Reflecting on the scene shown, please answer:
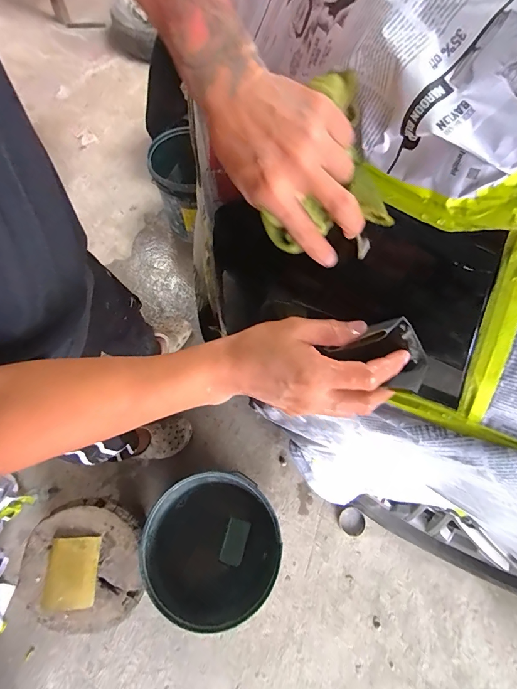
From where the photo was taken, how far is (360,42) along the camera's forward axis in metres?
0.268

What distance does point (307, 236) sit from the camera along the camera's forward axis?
0.278 m

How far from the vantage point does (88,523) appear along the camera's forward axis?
84.8 centimetres

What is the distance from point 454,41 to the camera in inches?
9.20

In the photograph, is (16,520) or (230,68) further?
(16,520)

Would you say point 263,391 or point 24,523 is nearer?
point 263,391

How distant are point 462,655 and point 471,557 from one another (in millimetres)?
305

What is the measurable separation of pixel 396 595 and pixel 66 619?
2.759 feet

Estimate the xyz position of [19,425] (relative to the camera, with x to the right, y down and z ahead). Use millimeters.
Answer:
(-176, 59, 262)

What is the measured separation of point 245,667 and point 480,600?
0.674 metres

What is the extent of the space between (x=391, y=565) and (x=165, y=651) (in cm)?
65.5

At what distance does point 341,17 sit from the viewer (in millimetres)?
289

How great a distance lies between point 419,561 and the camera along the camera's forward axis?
1031mm

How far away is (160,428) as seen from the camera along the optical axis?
111.5 cm

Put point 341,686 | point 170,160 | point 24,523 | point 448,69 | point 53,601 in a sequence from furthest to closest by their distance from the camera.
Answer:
point 170,160
point 24,523
point 341,686
point 53,601
point 448,69

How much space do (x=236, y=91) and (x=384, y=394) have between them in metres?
0.252

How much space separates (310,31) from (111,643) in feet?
4.313

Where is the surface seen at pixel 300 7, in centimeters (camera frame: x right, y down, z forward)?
(4.0, -32.1, 33.9)

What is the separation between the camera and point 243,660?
928 mm

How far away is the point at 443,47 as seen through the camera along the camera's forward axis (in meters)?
0.238

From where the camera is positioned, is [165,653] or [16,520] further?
[16,520]

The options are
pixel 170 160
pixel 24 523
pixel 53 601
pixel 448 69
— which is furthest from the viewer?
pixel 170 160

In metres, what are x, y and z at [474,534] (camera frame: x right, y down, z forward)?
(0.491, 0.433, 0.810)
